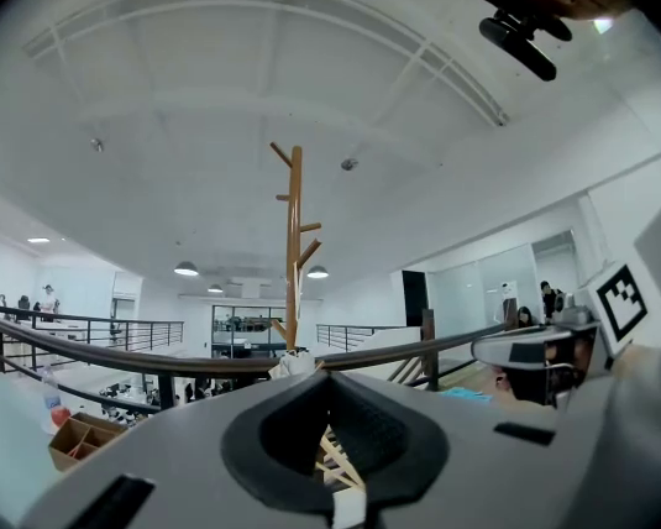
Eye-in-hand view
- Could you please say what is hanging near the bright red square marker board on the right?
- The marker is black and white, not red.
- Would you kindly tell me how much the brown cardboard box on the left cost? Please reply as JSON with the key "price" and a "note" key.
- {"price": null, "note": "The price can't be told from the photo."}
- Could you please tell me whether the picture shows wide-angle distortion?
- Yes, the view is strongly curved, as if taken through a fisheye lens.
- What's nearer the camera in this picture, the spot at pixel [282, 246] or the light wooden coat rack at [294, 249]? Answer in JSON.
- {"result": "light wooden coat rack at [294, 249]"}
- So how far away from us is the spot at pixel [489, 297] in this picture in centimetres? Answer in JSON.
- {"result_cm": 358}
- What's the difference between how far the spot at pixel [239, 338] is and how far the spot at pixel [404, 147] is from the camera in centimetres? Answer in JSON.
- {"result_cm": 363}
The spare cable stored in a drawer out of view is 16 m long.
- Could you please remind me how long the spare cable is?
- The spare cable is 16 m long.
